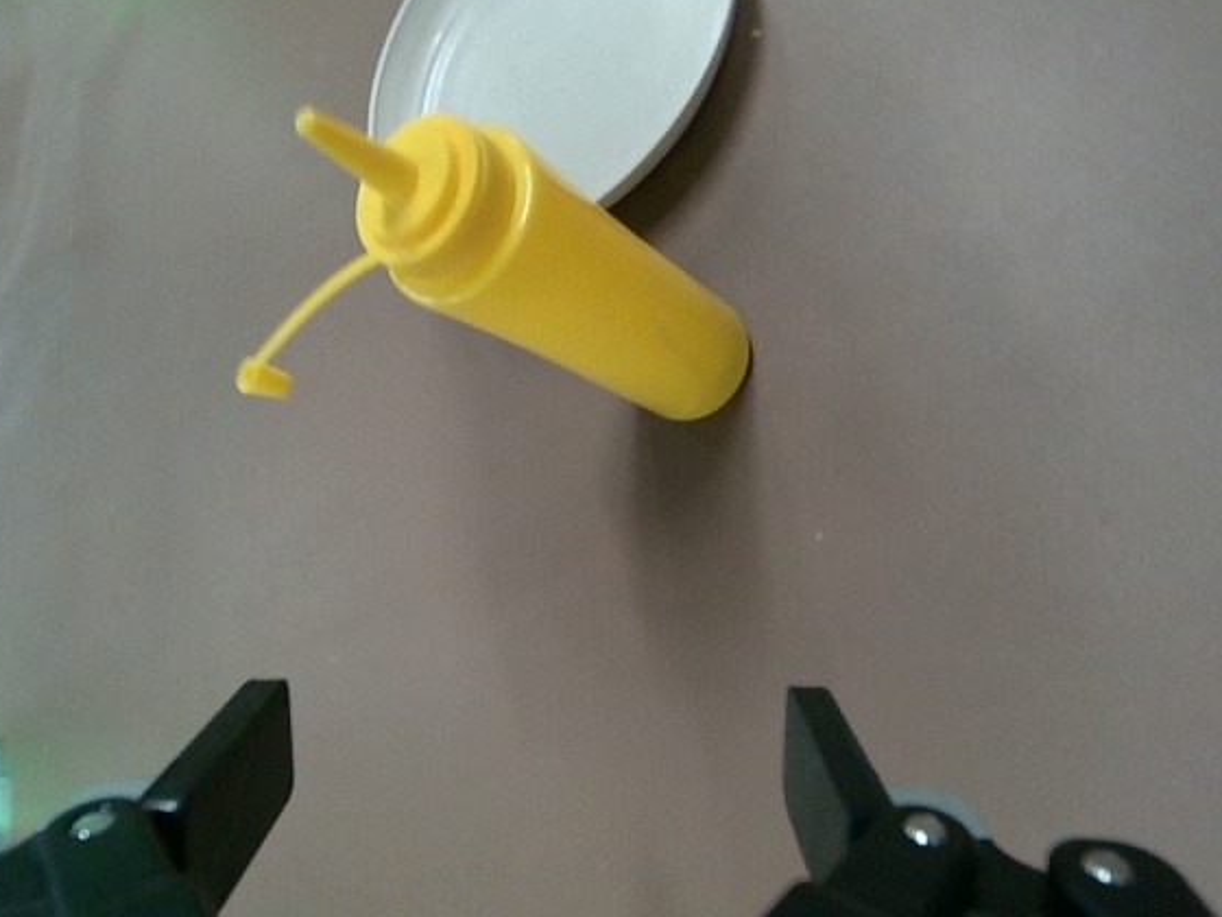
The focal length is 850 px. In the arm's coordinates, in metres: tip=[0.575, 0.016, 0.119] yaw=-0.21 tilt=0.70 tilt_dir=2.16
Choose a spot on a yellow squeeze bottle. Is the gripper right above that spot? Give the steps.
Yellow squeeze bottle: pixel (476, 230)
Spot straight below the gripper: (775, 700)
Offset right in the picture ~ -0.009 m
Offset up in the picture ~ 0.101 m
Picture right, in the arm's axes = (cos(yaw), sin(yaw)) = (cos(-0.21), sin(-0.21)) = (0.978, -0.208)
Picture up, in the arm's axes = (-sin(yaw), cos(yaw)) = (0.208, 0.978)
Move = offset right * picture right + offset up * picture up = -0.009 * (0.978, -0.208) + 0.101 * (0.208, 0.978) = (0.012, 0.101) m
New position = tip + move = (0.575, 0.016) + (0.012, 0.101) = (0.587, 0.117) m
Distance to move = sqrt(0.012**2 + 0.101**2) = 0.102 m
Lined up (within 0.02 m)? 0.102 >= 0.02, so no
